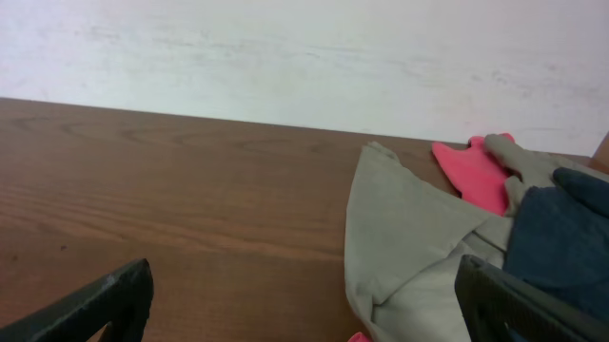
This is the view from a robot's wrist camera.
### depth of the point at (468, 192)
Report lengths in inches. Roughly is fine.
17 inches

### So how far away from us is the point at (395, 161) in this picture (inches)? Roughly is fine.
19 inches

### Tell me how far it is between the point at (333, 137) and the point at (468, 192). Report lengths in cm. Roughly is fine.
25 centimeters

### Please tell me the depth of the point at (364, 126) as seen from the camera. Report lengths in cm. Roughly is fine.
60 centimeters

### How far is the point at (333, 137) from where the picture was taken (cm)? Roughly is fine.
58 centimeters

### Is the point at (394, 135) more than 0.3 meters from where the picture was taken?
yes

